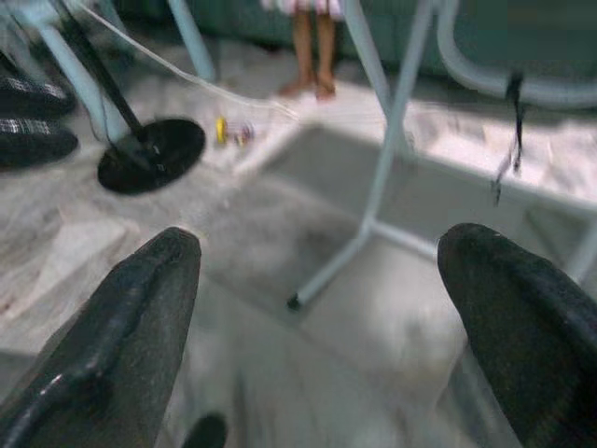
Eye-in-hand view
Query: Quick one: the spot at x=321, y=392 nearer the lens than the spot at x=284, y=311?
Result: yes
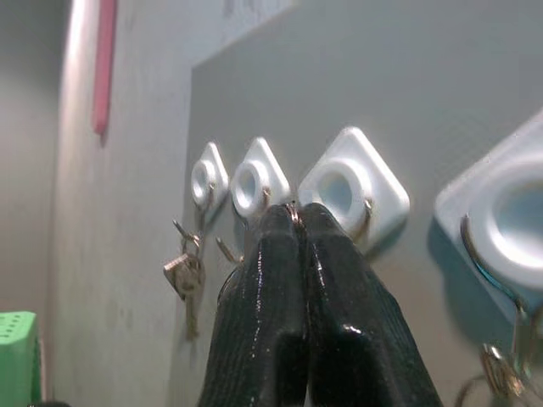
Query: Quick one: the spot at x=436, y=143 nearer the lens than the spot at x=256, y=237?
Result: no
